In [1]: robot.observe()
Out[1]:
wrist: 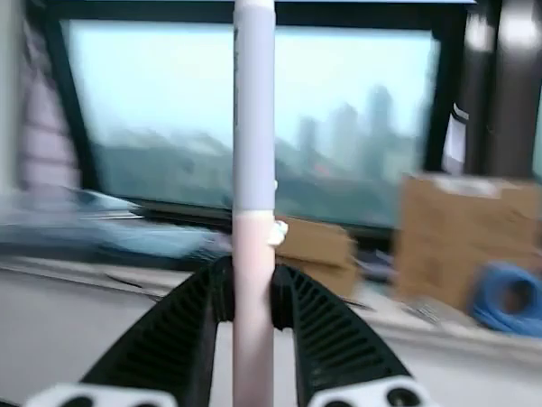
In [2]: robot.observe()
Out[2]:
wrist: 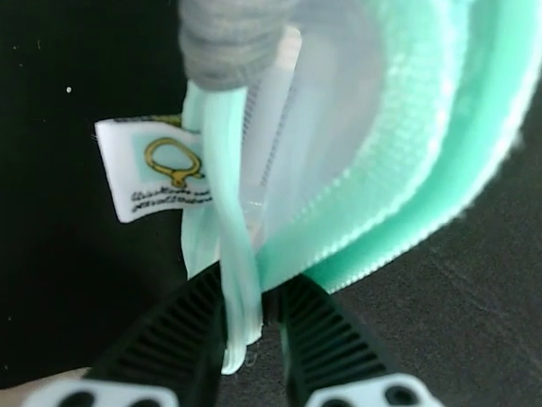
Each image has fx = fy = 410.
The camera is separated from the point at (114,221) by 0.246 m.
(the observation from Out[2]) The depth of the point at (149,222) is 0.249 m.
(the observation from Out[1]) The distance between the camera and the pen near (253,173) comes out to 0.135 m.
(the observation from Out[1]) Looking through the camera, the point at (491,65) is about 0.644 m away.
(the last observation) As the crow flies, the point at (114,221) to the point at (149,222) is 0.020 m.
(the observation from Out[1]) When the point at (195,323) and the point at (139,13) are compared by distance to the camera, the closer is the point at (195,323).
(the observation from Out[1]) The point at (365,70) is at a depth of 0.765 m.
